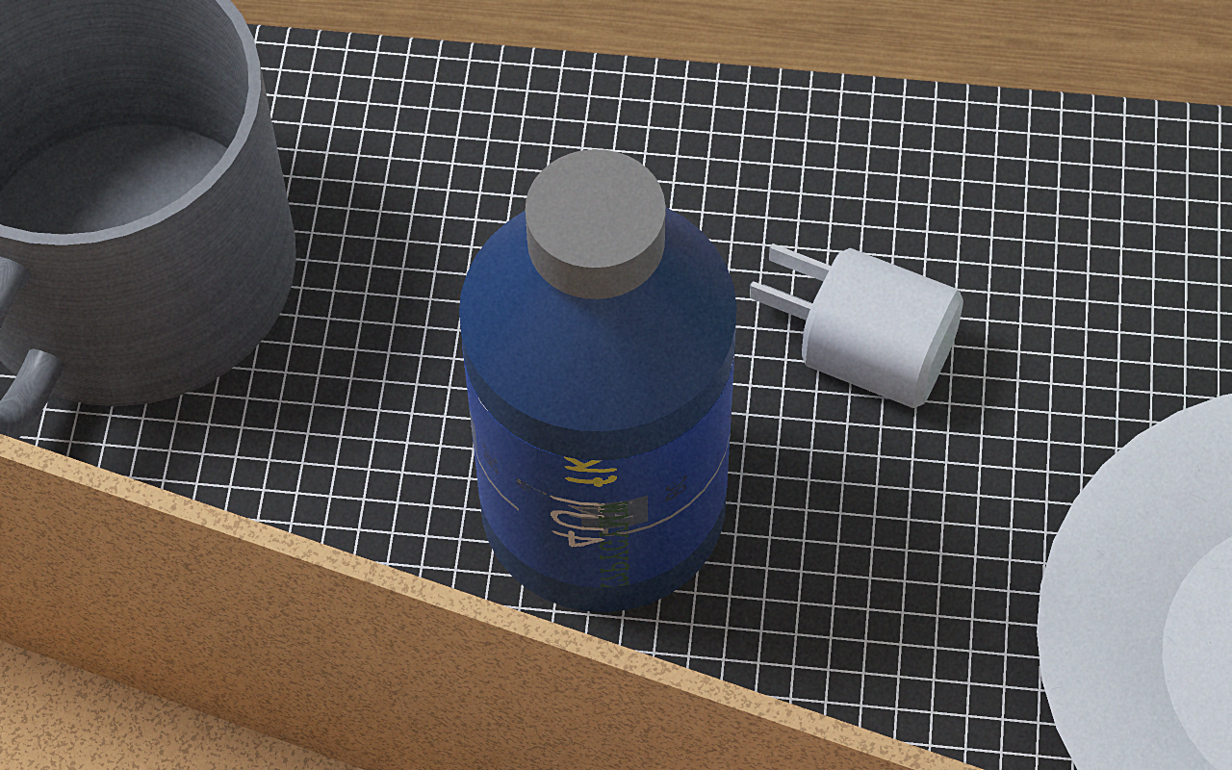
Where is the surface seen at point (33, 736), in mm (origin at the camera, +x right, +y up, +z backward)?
(-143, -86, -688)

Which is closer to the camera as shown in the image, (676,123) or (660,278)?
(660,278)

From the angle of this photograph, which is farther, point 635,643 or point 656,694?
point 635,643

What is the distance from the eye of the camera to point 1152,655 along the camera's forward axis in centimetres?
69.3

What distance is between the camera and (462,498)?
0.722 metres

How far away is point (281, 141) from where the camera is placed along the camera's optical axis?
0.776 meters

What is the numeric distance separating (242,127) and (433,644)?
155 millimetres

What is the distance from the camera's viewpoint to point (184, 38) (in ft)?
2.398

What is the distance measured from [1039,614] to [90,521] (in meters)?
0.234

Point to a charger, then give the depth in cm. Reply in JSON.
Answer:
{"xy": [871, 322], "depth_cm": 71.4}

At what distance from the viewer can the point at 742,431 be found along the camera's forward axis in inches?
28.77

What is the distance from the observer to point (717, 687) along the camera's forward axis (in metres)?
0.567

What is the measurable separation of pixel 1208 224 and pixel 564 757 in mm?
253

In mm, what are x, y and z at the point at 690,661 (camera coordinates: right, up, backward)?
(19, -69, -699)

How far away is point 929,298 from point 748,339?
54mm

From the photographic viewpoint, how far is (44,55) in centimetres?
73.8

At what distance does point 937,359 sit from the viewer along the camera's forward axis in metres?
0.720

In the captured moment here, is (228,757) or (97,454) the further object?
(97,454)
